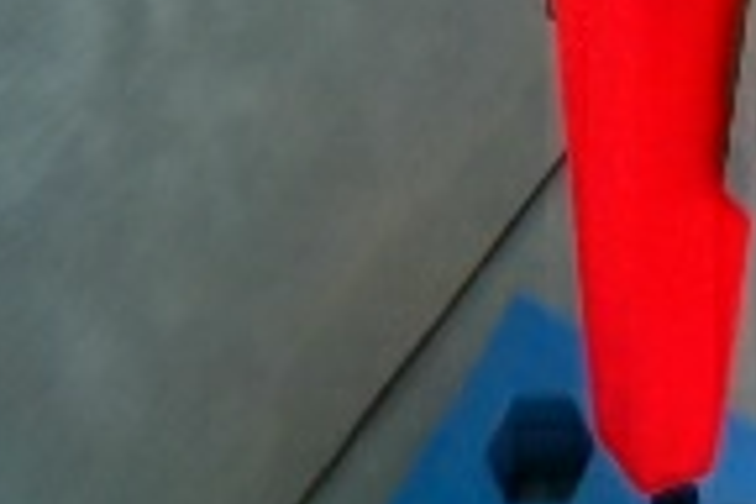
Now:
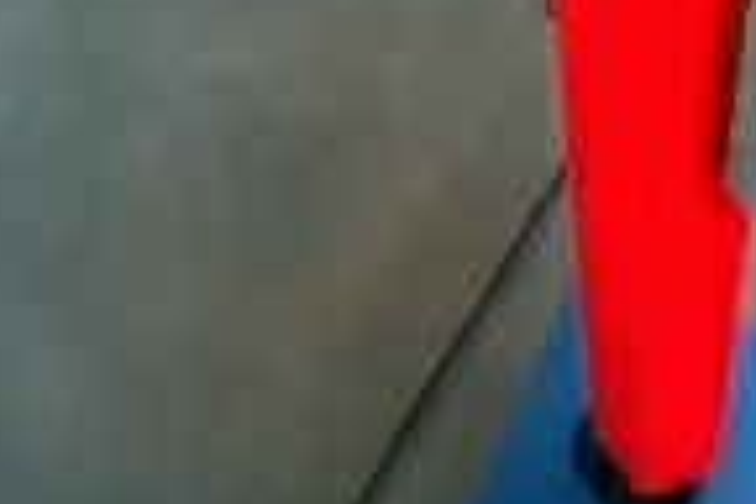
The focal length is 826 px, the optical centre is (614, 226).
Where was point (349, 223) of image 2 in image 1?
[332, 241]
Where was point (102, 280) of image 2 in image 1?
[130, 273]
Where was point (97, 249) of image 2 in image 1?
[128, 248]
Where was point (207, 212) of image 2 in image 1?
[216, 225]
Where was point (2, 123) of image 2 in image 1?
[62, 145]
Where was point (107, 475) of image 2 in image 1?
[125, 425]
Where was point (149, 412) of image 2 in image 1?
[161, 379]
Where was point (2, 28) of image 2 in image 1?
[66, 72]
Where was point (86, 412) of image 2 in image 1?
[112, 374]
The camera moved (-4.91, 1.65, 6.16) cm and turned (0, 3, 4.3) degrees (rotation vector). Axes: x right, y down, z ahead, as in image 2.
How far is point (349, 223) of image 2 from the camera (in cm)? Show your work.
In image 1: (332, 241)
Lens distortion: small
Corrected for the turn = (332, 241) rotated by (0, -3, -4.3) degrees = (285, 264)
Shift in x = 285 - 349 = -64 px
Pixels from centre = 285 - 614 = -329 px
Depth = (focal length * move right - pixels from centre * move ahead) / shift = (826 * (-4.91) - (-329) * 6.16) / (-64) = (-4055.66 - (-2026.64)) / (-64) = -2029.02 / (-64) = 31.7 cm
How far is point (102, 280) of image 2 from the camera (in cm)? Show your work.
In image 1: (130, 273)
Lens distortion: small, but non-square pixels can throw off triangulation
Depth ≈ 25.9 cm
